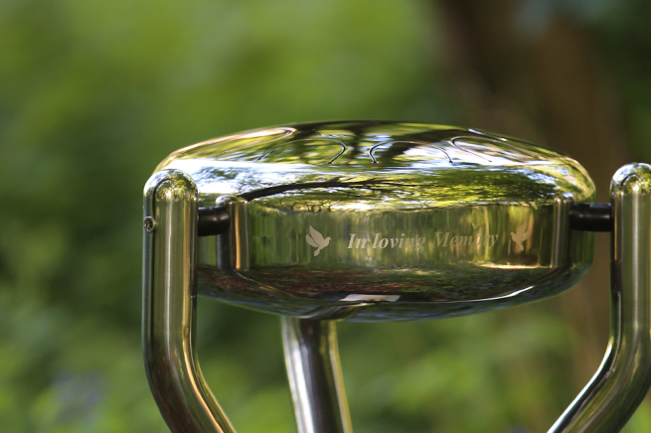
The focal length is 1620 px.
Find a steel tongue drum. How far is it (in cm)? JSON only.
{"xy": [384, 217], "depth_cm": 106.7}
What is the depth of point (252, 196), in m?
1.09
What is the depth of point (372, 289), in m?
1.09
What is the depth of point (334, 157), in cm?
111.1
